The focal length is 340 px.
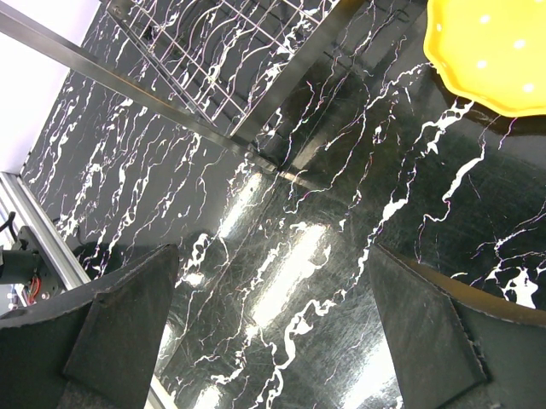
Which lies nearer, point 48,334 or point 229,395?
point 48,334

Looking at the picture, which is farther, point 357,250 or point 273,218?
point 273,218

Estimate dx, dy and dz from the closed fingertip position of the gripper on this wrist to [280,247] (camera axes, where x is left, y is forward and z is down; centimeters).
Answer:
(-0.6, 23.8, 2.6)

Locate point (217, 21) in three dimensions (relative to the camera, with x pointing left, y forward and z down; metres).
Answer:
(0.087, 0.494, -0.278)

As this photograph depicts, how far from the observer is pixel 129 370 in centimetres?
10.0

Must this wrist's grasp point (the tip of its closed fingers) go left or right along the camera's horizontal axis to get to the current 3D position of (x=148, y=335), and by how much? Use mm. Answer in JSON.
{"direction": "left", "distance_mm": 42}

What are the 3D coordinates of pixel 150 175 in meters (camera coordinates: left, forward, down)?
(0.196, 0.518, -0.051)

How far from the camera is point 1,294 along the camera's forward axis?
27.61 inches

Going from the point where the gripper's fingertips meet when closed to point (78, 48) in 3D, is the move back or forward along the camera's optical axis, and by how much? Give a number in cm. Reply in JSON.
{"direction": "forward", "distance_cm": 4.6}

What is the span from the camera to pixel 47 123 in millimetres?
712

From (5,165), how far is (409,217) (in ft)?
3.002

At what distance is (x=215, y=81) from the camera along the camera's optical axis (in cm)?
47.7

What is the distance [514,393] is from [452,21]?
354 millimetres

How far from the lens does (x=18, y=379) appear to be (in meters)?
0.059

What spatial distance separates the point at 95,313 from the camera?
82mm

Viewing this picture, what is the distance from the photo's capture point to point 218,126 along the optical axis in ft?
1.514

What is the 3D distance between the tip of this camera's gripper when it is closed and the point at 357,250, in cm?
21.2

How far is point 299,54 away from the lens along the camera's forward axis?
0.320 meters

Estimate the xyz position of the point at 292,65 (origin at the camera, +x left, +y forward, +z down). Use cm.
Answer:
(-1.5, 32.3, -13.9)

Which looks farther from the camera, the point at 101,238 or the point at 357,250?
the point at 101,238

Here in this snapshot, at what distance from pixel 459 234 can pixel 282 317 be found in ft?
0.654

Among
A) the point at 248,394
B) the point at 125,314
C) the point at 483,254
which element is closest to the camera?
the point at 125,314

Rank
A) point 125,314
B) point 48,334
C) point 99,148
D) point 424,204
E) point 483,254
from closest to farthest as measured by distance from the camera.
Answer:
point 48,334
point 125,314
point 483,254
point 424,204
point 99,148

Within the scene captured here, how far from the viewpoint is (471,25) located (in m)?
0.309

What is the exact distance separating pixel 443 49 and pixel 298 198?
0.206 meters

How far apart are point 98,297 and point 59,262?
2.046ft

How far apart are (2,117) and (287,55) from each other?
2.281 ft
